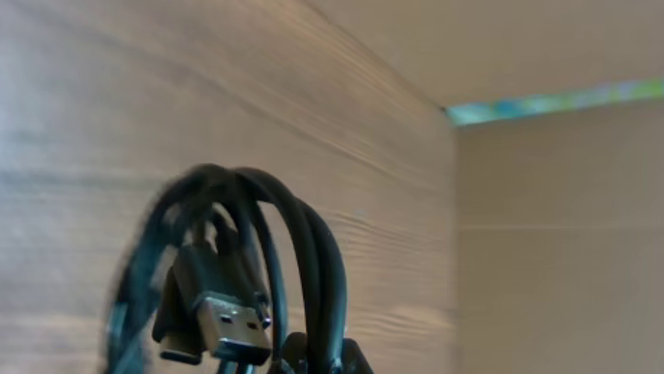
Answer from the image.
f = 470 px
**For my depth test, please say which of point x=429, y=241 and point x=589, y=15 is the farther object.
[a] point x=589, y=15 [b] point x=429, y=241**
b

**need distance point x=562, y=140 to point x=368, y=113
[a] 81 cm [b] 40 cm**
b

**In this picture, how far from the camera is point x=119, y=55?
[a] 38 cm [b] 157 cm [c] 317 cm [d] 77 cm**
a

